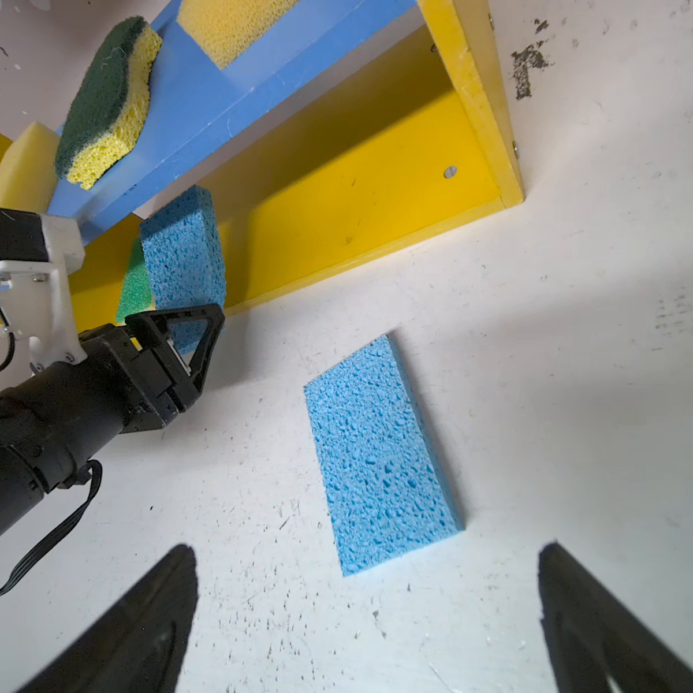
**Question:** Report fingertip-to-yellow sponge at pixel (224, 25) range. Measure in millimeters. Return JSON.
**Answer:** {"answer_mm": 225}

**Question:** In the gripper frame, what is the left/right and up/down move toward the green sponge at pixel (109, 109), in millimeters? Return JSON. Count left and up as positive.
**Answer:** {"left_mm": 158, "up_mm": 99}

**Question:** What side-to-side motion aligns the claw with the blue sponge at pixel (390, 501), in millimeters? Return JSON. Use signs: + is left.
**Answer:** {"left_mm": -15}

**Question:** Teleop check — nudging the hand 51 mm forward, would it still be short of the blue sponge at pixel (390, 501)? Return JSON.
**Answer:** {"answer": true}

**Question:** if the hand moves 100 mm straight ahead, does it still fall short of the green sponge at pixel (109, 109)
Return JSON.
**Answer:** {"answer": true}

